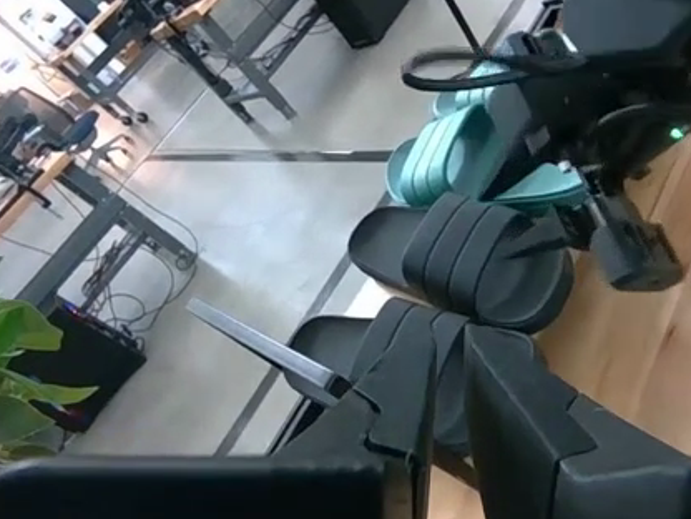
**Which of the spot at pixel (269, 75) and the spot at pixel (92, 208) is at the front, depth-wise? Format: JSON**
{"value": "spot at pixel (92, 208)"}

**Please estimate how far the spot at pixel (460, 200) lies from the spot at pixel (92, 208). Answer in m. Format: JSON**
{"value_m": 2.69}

**As seen in the photo, which lies farther from the camera: the spot at pixel (171, 298) or the spot at pixel (444, 501)? Format: JSON**
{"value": "spot at pixel (171, 298)"}

**Report the point-to-point distance between the spot at pixel (444, 501) and the spot at pixel (171, 298). Answer in m. Format: JSON**
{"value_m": 2.88}

**Identify whichever of the spot at pixel (215, 388) and the spot at pixel (460, 200) lies farther from the camera. Format: JSON**
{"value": "spot at pixel (215, 388)"}

**What distance separates the spot at pixel (289, 215) from the camera (m)? Format: JSON**
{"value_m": 2.89}

**distance from the spot at pixel (289, 215) to the spot at pixel (269, 75) (m)? Format: JSON**
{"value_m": 1.51}

